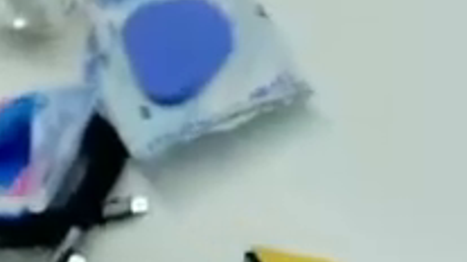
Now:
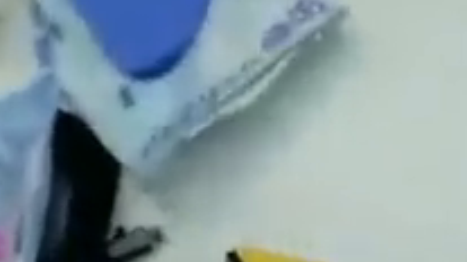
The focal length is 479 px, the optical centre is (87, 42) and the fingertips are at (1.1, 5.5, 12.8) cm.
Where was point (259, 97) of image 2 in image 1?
[235, 128]
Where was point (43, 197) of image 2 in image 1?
[69, 161]
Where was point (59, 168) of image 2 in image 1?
[85, 147]
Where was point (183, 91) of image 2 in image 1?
[187, 116]
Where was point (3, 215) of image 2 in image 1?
[43, 158]
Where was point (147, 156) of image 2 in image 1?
[151, 149]
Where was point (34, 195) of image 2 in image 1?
[63, 157]
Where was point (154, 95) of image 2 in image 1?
[165, 115]
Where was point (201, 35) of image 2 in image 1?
[210, 84]
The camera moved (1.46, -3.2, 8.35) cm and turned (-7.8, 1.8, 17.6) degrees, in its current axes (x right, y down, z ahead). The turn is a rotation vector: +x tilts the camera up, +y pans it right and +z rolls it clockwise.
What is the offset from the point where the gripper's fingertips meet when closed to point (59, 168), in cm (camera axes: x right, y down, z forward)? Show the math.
In image 1: (85, 147)
Lens distortion: small
Corrected for the turn = (85, 147) rotated by (7.8, -1.8, -17.6) degrees = (92, 79)
Shift in y = 79 - 168 = -89 px
Pixels from centre = 79 - 42 = 37 px
Depth = (focal length * move down - pixels from centre * move ahead) / shift = (479 * (-3.2) - 37 * 8.35) / (-89) = (-1532.8 - 308.95) / (-89) = -1841.75 / (-89) = 20.7 cm
Right of the camera ~ -1.2 cm
Down from the camera ~ 5.6 cm
From the fingertips = (right, down, depth) - fingertips = (-1.2, 5.6, 20.7) - (1.1, 5.5, 12.8) = (-2.3, 0.1, 7.9) cm
Between the fingers? no
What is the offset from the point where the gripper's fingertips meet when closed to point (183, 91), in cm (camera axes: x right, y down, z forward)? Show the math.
In image 1: (187, 116)
Lens distortion: small
Corrected for the turn = (187, 116) rotated by (7.8, -1.8, -17.6) degrees = (178, 20)
Shift in y = 20 - 91 = -71 px
Pixels from centre = 20 - 42 = -22 px
Depth = (focal length * move down - pixels from centre * move ahead) / shift = (479 * (-3.2) - (-22) * 8.35) / (-71) = (-1532.8 - (-183.7)) / (-71) = -1349.1 / (-71) = 19.0 cm
Right of the camera = (x - centre x) * depth / focal length = (183 - 87) * 19.0 / 479 = 3.8 cm
Down from the camera = (y - centre y) * depth / focal length = (91 - 42) * 19.0 / 479 = 1.9 cm
From the fingertips = (right, down, depth) - fingertips = (3.8, 1.9, 19.0) - (1.1, 5.5, 12.8) = (2.7, -3.6, 6.2) cm
Between the fingers? no
